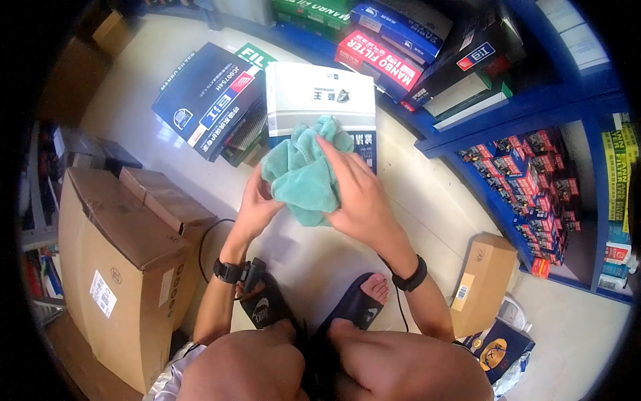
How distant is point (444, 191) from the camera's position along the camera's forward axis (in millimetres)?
590

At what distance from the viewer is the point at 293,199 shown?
10.92 inches

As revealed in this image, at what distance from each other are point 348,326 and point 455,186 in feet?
1.79

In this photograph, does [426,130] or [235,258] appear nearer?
[235,258]

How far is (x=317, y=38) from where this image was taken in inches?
16.02

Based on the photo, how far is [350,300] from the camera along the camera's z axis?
21.10 inches

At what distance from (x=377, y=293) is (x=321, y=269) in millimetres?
172

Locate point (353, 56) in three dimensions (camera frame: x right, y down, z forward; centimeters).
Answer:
(4.7, -32.9, 35.2)

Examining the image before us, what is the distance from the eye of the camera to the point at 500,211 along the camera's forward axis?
0.55 metres

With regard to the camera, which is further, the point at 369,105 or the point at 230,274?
the point at 369,105

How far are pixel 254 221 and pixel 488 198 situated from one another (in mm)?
710

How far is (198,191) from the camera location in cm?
48.3

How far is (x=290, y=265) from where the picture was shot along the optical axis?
53.4 centimetres

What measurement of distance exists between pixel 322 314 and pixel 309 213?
0.39m

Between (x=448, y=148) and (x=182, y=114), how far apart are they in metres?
0.66

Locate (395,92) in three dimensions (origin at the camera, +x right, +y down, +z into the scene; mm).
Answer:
(144, -261, 394)

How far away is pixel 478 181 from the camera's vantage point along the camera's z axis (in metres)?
0.53

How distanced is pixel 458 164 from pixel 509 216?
1.034ft

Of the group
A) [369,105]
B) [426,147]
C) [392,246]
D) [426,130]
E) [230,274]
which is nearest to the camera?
[392,246]

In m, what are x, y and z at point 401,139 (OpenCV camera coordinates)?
(0.210, -0.209, 0.568)

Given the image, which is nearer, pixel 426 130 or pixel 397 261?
pixel 397 261

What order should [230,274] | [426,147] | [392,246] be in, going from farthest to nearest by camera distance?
1. [426,147]
2. [230,274]
3. [392,246]

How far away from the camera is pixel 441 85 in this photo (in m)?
0.31
